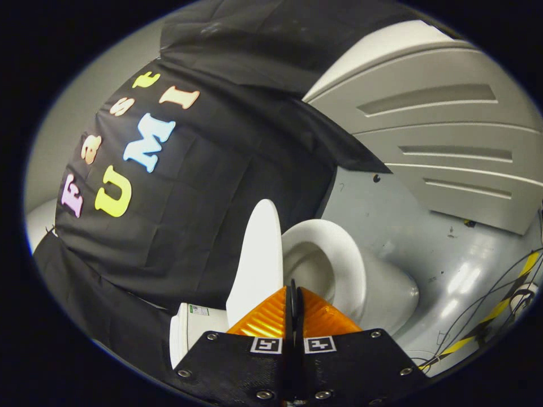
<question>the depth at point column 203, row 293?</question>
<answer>99.5cm or so.</answer>
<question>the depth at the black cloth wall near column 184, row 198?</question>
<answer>99.5cm or so.</answer>
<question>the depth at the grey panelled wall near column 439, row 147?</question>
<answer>19.6cm or so.</answer>
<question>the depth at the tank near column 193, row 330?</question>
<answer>36.0cm or so.</answer>
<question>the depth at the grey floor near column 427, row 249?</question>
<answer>45.4cm or so.</answer>
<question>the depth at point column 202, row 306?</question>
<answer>97.8cm or so.</answer>
